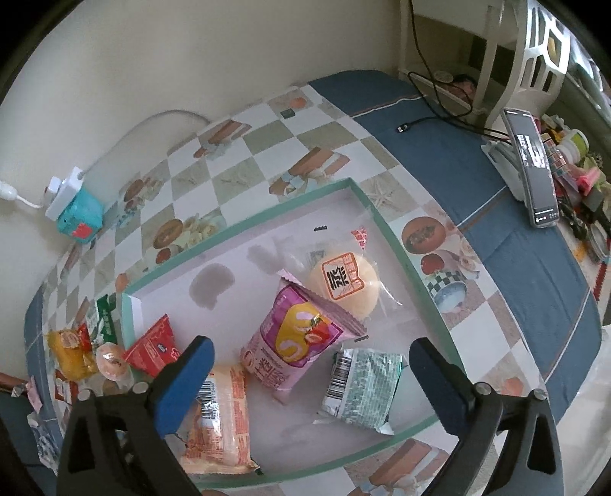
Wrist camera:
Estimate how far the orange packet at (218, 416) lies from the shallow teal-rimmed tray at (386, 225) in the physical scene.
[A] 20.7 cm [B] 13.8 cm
A
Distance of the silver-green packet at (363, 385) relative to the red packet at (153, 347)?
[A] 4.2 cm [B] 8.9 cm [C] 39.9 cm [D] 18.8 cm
D
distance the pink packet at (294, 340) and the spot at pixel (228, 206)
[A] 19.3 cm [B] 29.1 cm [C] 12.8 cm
A
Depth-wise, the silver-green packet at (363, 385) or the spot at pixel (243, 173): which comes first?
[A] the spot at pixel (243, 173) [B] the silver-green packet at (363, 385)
B
